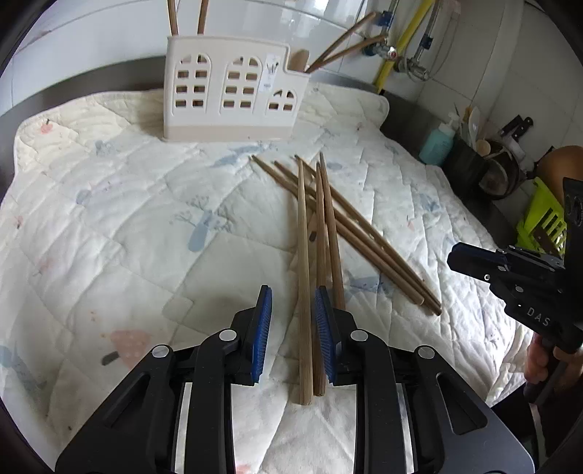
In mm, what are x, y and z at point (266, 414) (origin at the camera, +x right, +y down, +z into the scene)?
(-15, 97, 93)

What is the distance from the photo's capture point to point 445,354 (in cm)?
13.8

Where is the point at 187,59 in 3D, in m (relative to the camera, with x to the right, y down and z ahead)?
(-0.119, -0.197, 0.171)

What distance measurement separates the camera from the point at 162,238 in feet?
0.488

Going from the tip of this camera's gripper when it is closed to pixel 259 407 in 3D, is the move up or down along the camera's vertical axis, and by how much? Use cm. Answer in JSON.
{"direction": "down", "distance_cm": 5.8}

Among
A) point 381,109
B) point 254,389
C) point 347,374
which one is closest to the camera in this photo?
point 347,374

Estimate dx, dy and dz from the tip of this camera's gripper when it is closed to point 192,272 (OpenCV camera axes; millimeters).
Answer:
(-68, -10, 9)

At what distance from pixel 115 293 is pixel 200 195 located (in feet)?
0.373

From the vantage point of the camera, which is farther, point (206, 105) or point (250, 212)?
point (206, 105)

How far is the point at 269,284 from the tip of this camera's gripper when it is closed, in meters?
0.025

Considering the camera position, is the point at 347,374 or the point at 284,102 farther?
the point at 284,102

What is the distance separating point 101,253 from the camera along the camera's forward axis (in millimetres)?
123

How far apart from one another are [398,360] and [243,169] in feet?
0.736

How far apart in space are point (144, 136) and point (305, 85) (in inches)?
9.21

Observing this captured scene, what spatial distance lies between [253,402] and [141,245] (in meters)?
0.130

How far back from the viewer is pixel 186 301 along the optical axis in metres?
0.125

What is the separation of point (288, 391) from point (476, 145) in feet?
2.127

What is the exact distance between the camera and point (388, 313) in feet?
0.515

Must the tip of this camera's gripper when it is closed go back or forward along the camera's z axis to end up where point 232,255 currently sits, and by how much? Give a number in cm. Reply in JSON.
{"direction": "forward", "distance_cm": 2.7}

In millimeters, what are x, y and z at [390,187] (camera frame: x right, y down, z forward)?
(139, -69, 296)

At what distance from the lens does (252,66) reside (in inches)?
8.14

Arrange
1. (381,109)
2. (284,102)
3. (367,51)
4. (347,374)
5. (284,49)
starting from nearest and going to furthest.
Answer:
1. (347,374)
2. (284,49)
3. (284,102)
4. (367,51)
5. (381,109)

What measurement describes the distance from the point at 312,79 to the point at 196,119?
23.8 centimetres

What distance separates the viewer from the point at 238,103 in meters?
0.240

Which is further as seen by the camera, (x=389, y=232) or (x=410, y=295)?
(x=389, y=232)

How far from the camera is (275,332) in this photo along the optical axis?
12.9 centimetres

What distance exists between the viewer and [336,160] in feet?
1.005
